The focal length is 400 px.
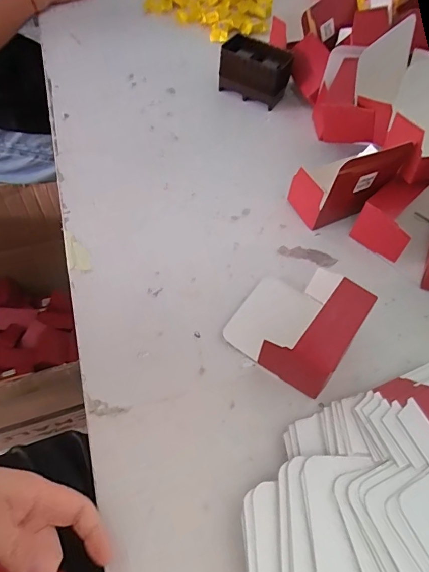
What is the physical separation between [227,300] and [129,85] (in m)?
0.383

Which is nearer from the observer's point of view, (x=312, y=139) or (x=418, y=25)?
(x=418, y=25)

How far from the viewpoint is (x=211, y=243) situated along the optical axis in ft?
1.486

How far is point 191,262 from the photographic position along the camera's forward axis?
0.436m

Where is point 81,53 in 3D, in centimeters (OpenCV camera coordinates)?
(-22.0, -38.5, 66.0)

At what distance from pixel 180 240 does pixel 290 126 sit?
259mm

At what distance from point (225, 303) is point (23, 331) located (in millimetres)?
744

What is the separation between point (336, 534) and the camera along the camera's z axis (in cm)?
28.7

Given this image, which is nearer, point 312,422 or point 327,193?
point 312,422

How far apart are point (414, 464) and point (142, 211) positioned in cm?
37.3

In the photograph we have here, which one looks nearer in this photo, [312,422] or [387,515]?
[387,515]

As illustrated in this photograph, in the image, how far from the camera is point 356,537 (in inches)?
11.32

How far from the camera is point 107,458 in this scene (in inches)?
12.68

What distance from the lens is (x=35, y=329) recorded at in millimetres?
957

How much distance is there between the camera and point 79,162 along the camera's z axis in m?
0.515

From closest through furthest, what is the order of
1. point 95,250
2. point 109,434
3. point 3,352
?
point 109,434, point 95,250, point 3,352

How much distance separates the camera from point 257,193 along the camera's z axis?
0.494m

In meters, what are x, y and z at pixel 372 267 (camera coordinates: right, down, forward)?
(0.177, -0.020, 0.447)

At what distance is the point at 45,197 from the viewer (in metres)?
0.915

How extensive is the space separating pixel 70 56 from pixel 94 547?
0.680 metres

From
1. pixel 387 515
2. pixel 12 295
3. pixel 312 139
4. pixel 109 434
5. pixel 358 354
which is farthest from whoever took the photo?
pixel 12 295

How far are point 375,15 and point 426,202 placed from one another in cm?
27.5

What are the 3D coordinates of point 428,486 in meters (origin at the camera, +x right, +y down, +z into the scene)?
(0.166, 0.155, 0.310)
